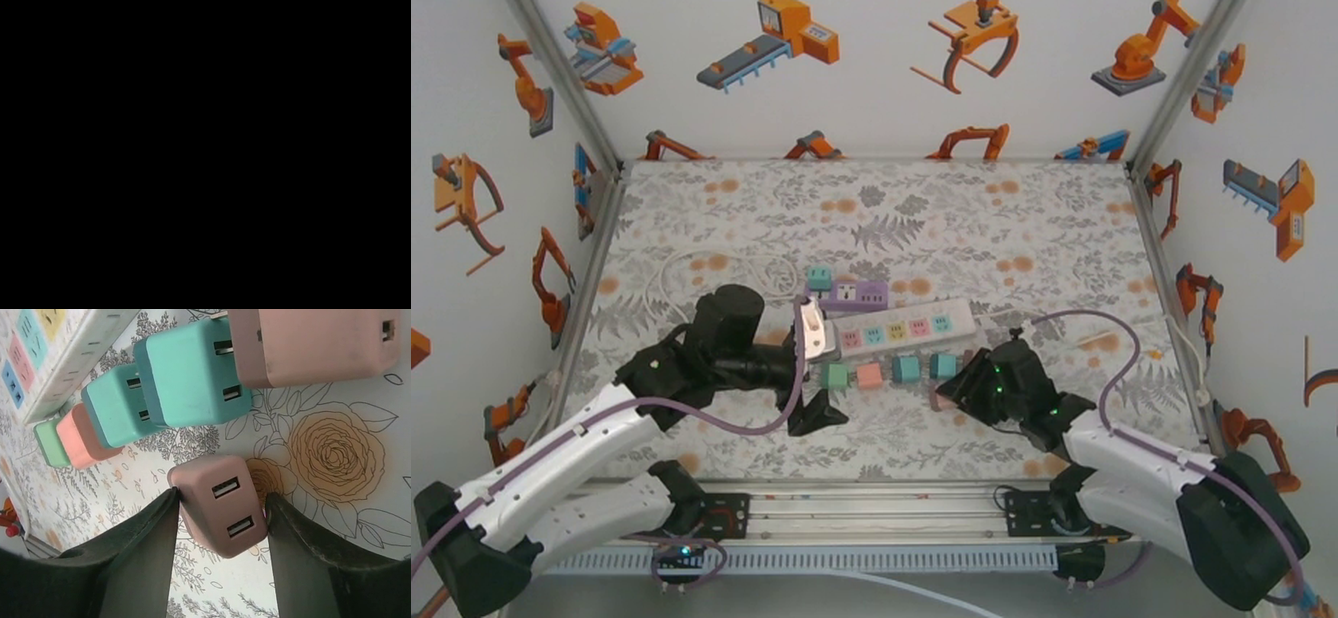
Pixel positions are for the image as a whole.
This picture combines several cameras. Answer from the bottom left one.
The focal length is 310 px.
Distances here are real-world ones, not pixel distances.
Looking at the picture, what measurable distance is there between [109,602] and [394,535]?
10.2cm

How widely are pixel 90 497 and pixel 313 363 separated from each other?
0.292 m

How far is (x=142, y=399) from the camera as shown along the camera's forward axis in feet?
0.565

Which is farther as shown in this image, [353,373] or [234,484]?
[234,484]

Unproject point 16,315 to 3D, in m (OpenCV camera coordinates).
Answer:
(-0.126, -0.099, 0.214)

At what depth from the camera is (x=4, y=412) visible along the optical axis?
17.79 inches

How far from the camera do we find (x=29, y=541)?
0.702 meters

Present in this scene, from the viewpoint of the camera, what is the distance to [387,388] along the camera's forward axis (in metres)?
0.097

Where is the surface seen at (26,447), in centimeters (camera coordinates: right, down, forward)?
(-23.9, -2.2, 43.3)

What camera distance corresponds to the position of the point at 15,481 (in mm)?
570

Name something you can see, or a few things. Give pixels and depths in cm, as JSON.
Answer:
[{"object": "mauve plug", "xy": [226, 511], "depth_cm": 13.1}, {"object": "white socket strip", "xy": [90, 339], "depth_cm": 17.4}]

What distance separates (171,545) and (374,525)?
3.17 inches

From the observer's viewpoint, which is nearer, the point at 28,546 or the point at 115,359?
the point at 115,359

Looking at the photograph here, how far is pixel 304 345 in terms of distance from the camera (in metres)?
0.085

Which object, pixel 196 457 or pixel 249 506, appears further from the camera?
pixel 196 457

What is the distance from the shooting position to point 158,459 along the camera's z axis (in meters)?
0.210

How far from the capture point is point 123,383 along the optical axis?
0.547 feet

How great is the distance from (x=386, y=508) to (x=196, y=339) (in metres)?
0.094
